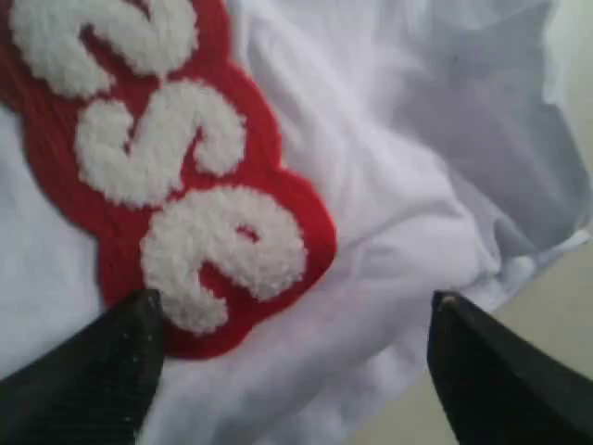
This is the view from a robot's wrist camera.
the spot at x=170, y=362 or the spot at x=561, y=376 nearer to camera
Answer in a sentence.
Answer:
I'd say the spot at x=561, y=376.
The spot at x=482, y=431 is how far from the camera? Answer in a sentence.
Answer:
I'd estimate 3.6 inches.
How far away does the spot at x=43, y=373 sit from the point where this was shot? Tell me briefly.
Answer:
Maybe 3.0 inches.
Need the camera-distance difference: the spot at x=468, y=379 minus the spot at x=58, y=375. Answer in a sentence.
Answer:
I'd say 0.8 inches.
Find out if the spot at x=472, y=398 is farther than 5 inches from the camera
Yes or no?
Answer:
no
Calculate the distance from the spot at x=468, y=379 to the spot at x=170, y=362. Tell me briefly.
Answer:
Around 3.2 inches, point to point.
